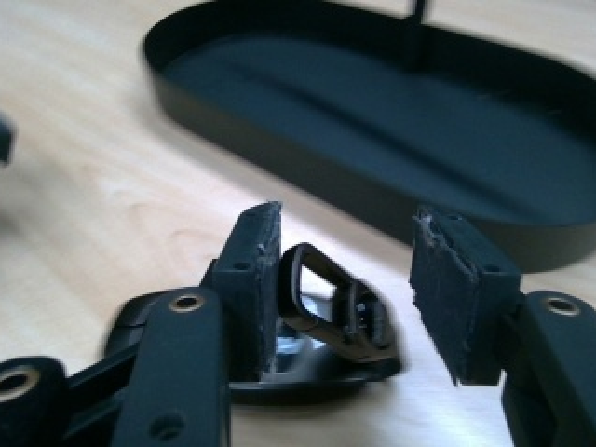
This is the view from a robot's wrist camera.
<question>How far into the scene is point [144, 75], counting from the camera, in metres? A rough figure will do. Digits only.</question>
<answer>0.28</answer>
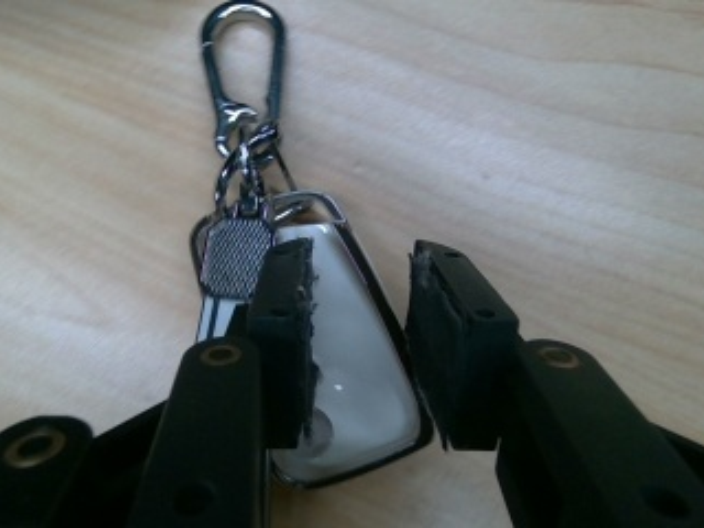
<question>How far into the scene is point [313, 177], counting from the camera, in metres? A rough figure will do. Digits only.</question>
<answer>0.12</answer>
